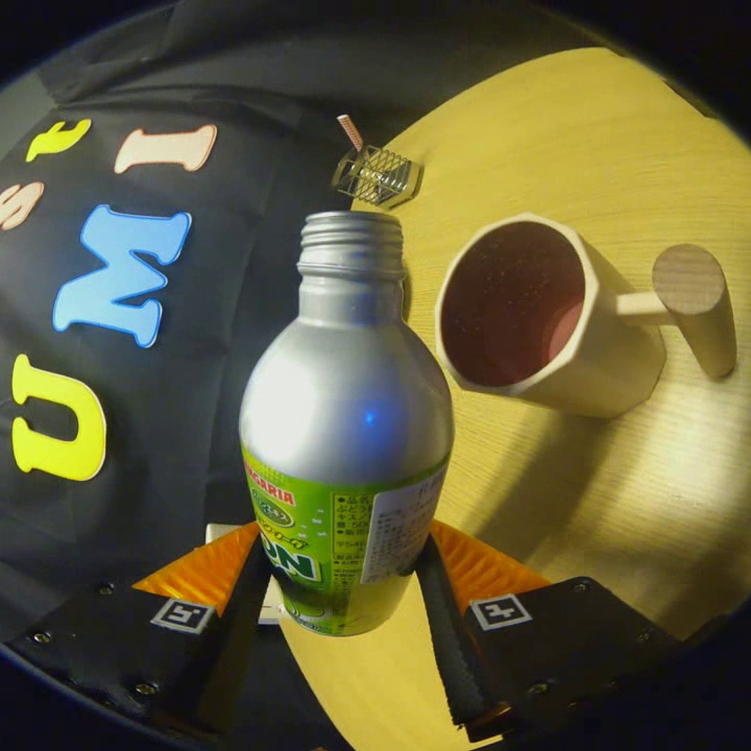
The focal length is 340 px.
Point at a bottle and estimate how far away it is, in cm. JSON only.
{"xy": [344, 417], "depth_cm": 7.6}
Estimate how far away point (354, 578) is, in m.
0.098
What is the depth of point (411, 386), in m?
0.082
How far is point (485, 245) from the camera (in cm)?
14.9
